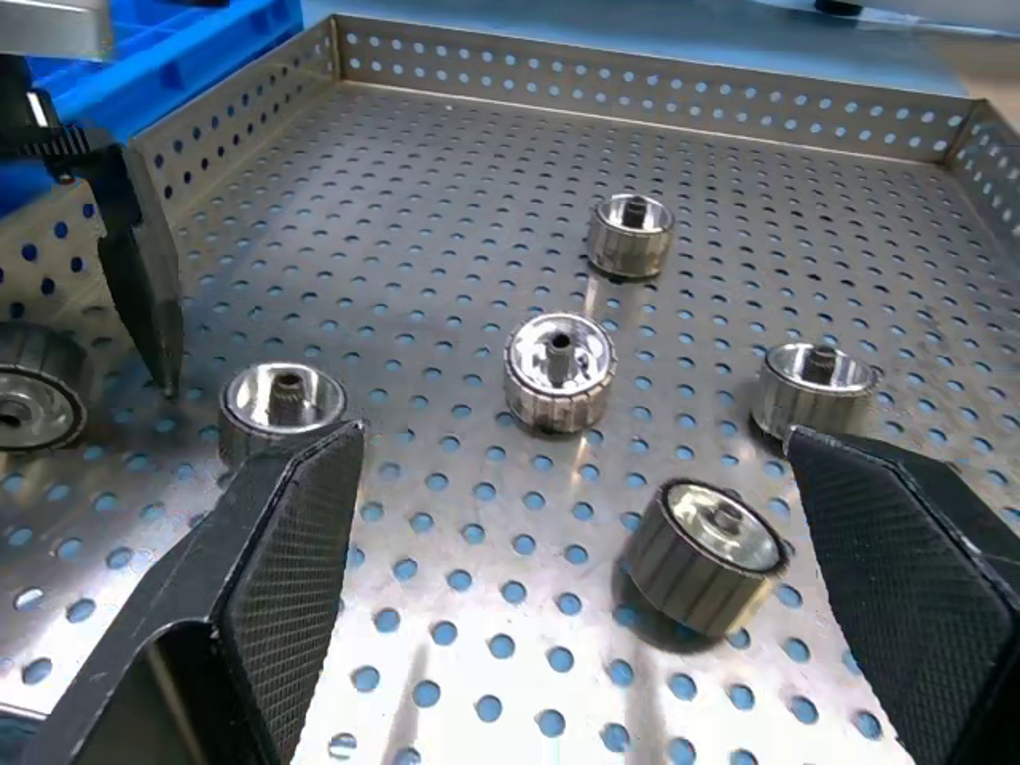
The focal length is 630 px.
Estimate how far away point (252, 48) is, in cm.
34.6
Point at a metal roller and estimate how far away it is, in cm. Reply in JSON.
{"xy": [706, 558], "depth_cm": 15.1}
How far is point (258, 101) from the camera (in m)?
0.340
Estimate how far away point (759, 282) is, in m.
0.285
